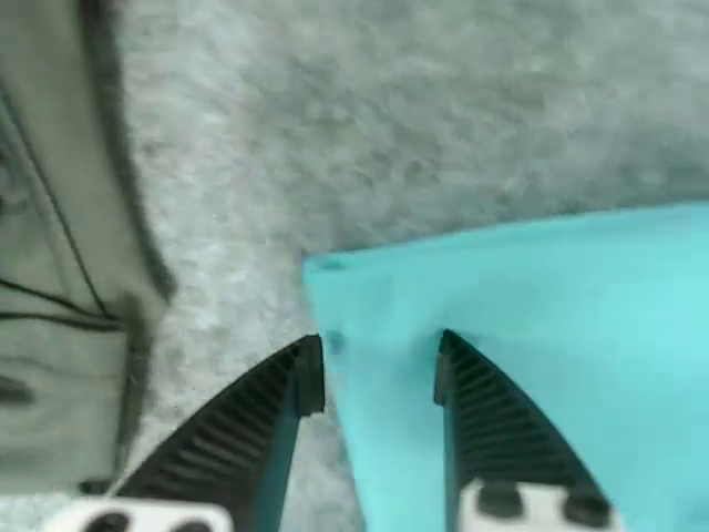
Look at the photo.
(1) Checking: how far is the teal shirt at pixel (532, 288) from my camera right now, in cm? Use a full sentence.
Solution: The distance between the lens and the teal shirt at pixel (532, 288) is 13.8 centimetres.
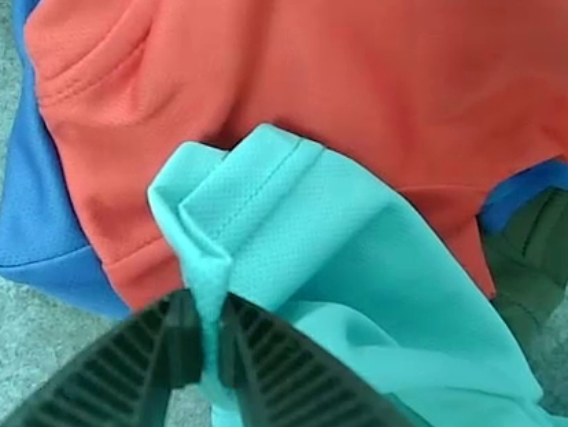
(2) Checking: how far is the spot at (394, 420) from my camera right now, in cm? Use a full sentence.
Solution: The distance between the lens and the spot at (394, 420) is 9.3 centimetres.
